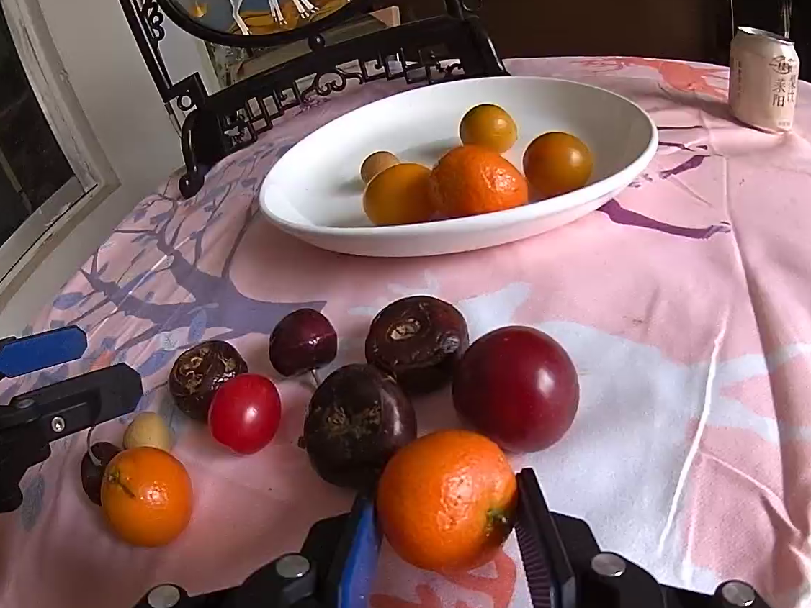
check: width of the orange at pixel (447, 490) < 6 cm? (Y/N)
Y
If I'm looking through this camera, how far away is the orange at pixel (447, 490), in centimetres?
around 10.1 cm
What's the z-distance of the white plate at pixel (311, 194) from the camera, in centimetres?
around 28.0 cm
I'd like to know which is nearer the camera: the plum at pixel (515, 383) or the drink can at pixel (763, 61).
the plum
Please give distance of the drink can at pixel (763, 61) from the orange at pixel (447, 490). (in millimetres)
around 393 mm
